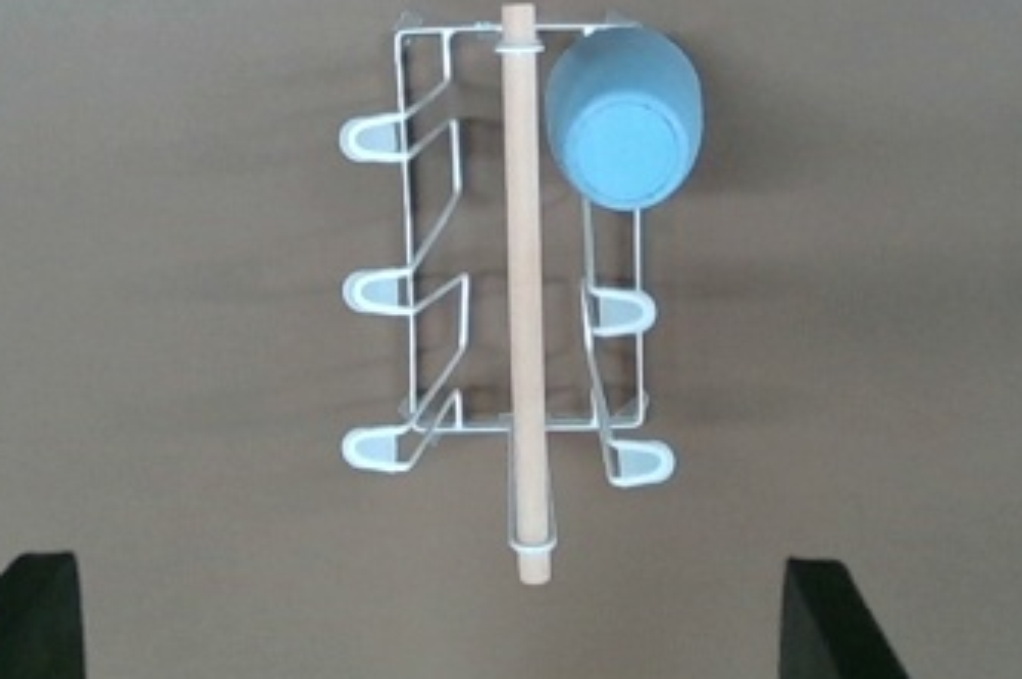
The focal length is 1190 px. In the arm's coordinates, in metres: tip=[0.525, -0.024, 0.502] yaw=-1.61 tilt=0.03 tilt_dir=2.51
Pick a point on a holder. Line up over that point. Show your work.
Holder: at (527, 304)
Going straight down, the gripper lands at: (504, 189)
Error right in the image ≈ 0.013 m
Error up in the image ≈ -0.028 m
Image right, in the arm's axes = (cos(yaw), sin(yaw)) = (cos(-1.61), sin(-1.61)) = (-0.039, -0.999)
Image up, in the arm's axes = (-sin(yaw), cos(yaw)) = (0.999, -0.039)
Move = error right × image right + error up × image up = 0.013 × (-0.039, -0.999) + (-0.028) × (0.999, -0.039) = (-0.028, -0.012) m
Target = tip + move = (0.525, -0.024) + (-0.028, -0.012) = (0.497, -0.036) m
Distance to move = √((-0.028)² + (-0.012)²) = 0.030 m
Lined up before the move (within 0.02 m)? 0.030 ≥ 0.02, so no
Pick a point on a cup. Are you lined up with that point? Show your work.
Cup: at (622, 111)
Going straight down, the gripper lands at: (504, 189)
Error right in the image ≈ 0.054 m
Error up in the image ≈ 0.051 m
Image right, in the arm's axes = (cos(yaw), sin(yaw)) = (cos(-1.61), sin(-1.61)) = (-0.039, -0.999)
Image up, in the arm's axes = (-sin(yaw), cos(yaw)) = (0.999, -0.039)
Move = error right × image right + error up × image up = 0.054 × (-0.039, -0.999) + 0.051 × (0.999, -0.039) = (0.049, -0.056) m
Target = tip + move = (0.525, -0.024) + (0.049, -0.056) = (0.574, -0.080) m
Distance to move = √(0.049² + (-0.056)²) = 0.074 m
Lined up (within 0.02 m)? 0.074 ≥ 0.02, so no
